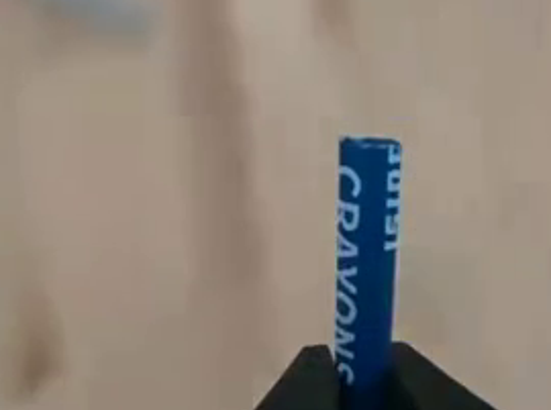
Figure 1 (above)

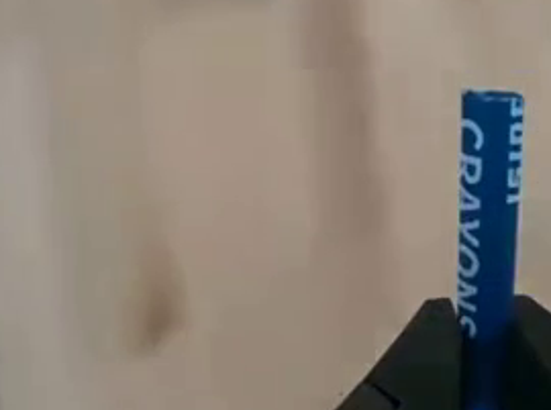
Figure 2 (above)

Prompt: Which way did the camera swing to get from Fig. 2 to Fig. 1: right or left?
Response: right

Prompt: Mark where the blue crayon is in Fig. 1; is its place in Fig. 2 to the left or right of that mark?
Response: right

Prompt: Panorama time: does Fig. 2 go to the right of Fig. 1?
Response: no

